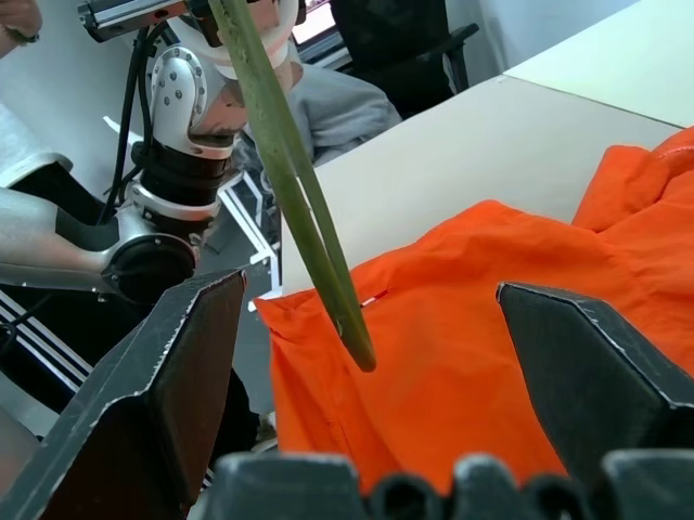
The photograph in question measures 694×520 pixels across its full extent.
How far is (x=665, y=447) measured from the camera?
0.189 ft

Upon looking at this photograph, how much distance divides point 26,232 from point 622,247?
1.303ft

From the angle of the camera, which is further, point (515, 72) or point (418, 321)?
point (515, 72)

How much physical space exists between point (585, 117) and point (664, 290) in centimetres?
31.0

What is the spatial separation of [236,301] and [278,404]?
223mm

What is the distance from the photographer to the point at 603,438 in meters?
0.067

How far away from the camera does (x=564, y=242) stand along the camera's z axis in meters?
0.290

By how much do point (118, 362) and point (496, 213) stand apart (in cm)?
34.9

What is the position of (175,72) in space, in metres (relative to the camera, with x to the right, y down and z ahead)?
(-0.102, -0.115, 0.261)

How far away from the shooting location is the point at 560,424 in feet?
0.257

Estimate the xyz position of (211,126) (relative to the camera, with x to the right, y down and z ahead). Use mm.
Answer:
(-83, -85, 273)

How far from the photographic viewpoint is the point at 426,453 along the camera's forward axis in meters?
0.220

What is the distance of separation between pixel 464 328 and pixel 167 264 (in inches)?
8.79

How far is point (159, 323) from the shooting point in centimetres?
6.8

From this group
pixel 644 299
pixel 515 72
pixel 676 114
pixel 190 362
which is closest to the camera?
pixel 190 362

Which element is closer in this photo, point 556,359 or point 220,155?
point 556,359

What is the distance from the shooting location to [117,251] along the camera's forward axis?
313mm

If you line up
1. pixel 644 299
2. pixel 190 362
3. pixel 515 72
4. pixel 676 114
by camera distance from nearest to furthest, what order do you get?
pixel 190 362 < pixel 644 299 < pixel 676 114 < pixel 515 72

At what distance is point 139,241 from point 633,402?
0.317 metres

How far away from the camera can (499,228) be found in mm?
334

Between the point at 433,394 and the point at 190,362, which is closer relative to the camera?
the point at 190,362

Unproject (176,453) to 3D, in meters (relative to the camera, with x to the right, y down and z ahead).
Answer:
(-0.024, 0.029, 0.062)

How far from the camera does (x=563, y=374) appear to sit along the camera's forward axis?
7.7 cm
